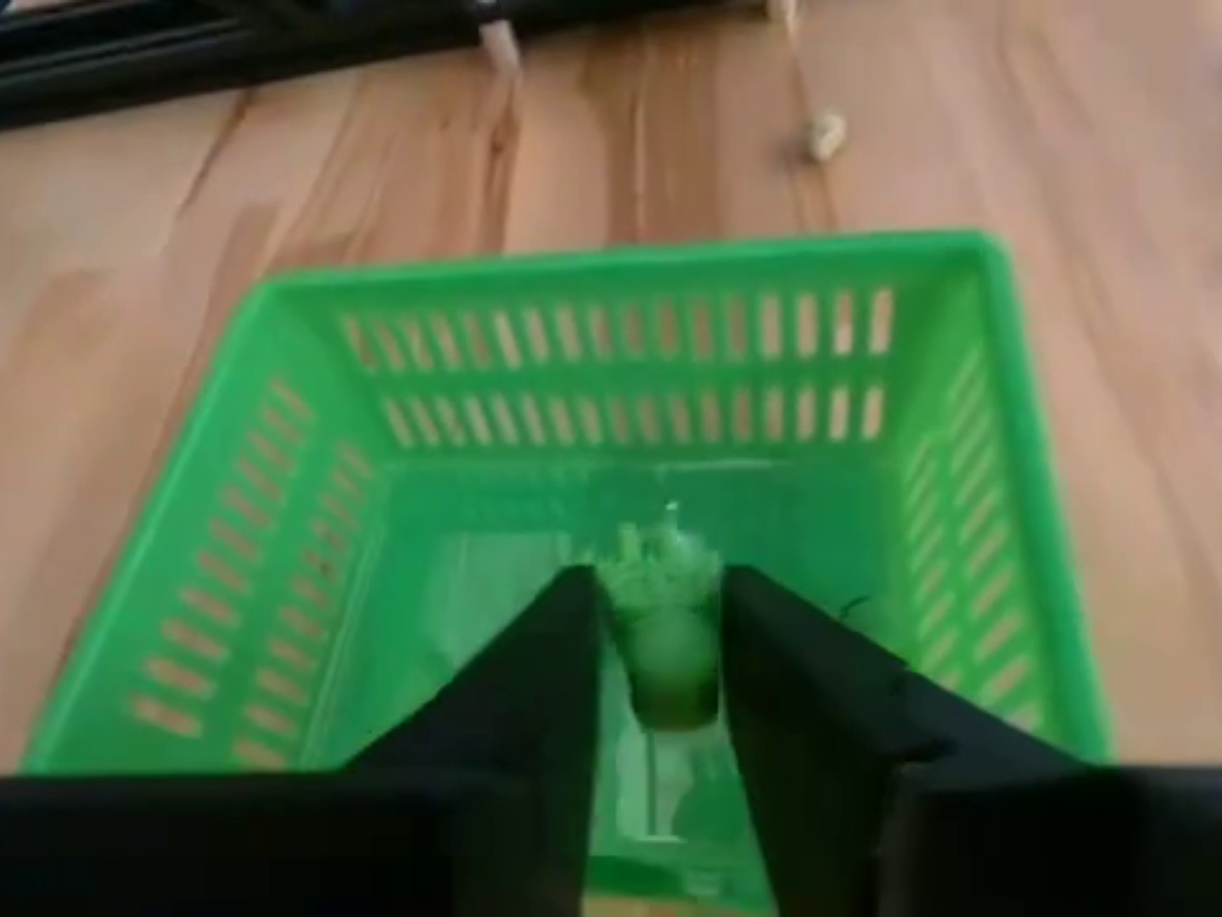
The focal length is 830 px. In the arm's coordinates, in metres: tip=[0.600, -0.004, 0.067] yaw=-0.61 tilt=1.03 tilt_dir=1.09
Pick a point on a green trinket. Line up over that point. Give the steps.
Green trinket: at (663, 620)
Spot straight below the gripper: (671, 598)
Error right in the picture: about 0.000 m
Error up in the picture: about -0.006 m
Picture right, in the arm's axes = (cos(yaw), sin(yaw)) = (cos(-0.61), sin(-0.61)) = (0.820, -0.573)
Picture up, in the arm's axes = (-sin(yaw), cos(yaw)) = (0.573, 0.820)
Move = error right * picture right + error up * picture up = 0.000 * (0.820, -0.573) + (-0.006) * (0.573, 0.820) = (-0.003, -0.005) m
Target = tip + move = (0.600, -0.004) + (-0.003, -0.005) = (0.597, -0.009) m
Distance to move = sqrt((-0.003)^2 + (-0.005)^2) = 0.006 m
Lined up already (within 0.02 m)? 0.006 < 0.02, so yes
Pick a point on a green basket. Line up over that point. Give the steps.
Green basket: at (983, 510)
Spot straight below the gripper: (671, 598)
Error right in the picture: about 0.050 m
Error up in the picture: about 0.025 m
Picture right, in the arm's axes = (cos(yaw), sin(yaw)) = (cos(-0.61), sin(-0.61)) = (0.820, -0.573)
Picture up, in the arm's axes = (-sin(yaw), cos(yaw)) = (0.573, 0.820)
Move = error right * picture right + error up * picture up = 0.050 * (0.820, -0.573) + 0.025 * (0.573, 0.820) = (0.055, -0.008) m
Target = tip + move = (0.600, -0.004) + (0.055, -0.008) = (0.655, -0.012) m
Distance to move = sqrt(0.055^2 + (-0.008)^2) = 0.056 m
Lined up already (within 0.02 m)? 0.056 >= 0.02, so no
